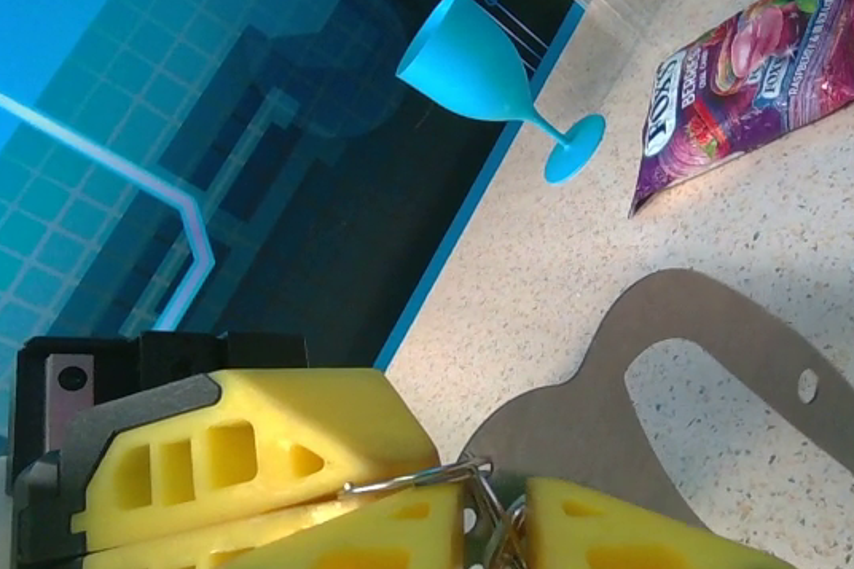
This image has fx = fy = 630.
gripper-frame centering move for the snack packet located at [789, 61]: right 16.4 cm, then up 2.9 cm
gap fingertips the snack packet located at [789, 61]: 33.3 cm
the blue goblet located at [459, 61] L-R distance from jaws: left 2.3 cm
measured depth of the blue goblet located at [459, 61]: 47.8 cm
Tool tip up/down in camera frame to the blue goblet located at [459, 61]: up
